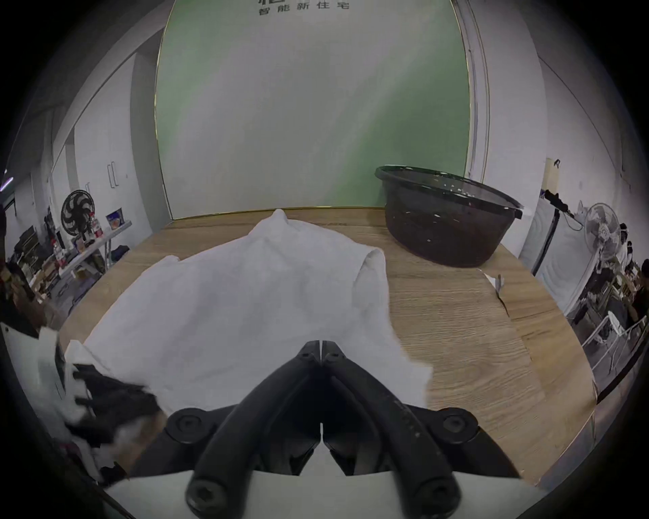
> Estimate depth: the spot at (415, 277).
Roughly 319 millimetres from the viewpoint.
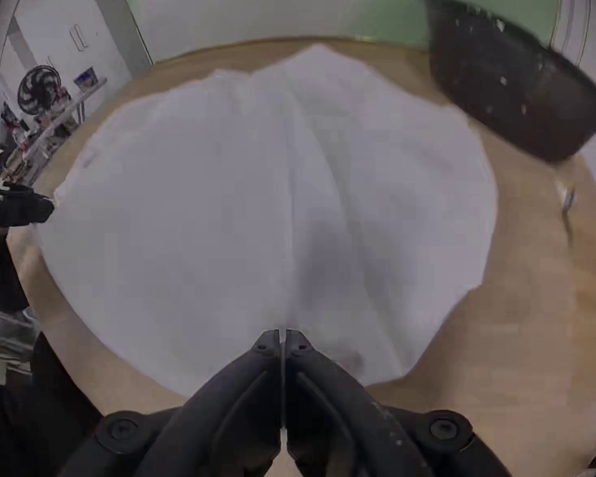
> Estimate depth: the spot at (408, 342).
Roughly 124 millimetres from the viewpoint.
